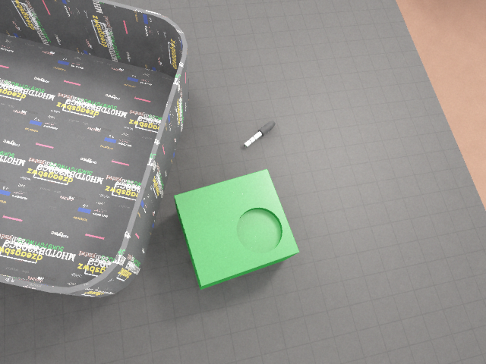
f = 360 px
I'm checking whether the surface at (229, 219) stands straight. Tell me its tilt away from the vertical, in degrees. 90
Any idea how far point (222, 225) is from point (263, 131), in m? 0.16
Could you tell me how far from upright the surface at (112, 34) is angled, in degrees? 0
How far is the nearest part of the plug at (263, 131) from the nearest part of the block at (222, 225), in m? 0.06
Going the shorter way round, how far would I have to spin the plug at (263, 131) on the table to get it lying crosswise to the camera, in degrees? 43
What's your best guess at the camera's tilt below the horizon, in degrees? 69
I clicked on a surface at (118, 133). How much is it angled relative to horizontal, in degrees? 0
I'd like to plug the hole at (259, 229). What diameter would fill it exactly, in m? 0.05
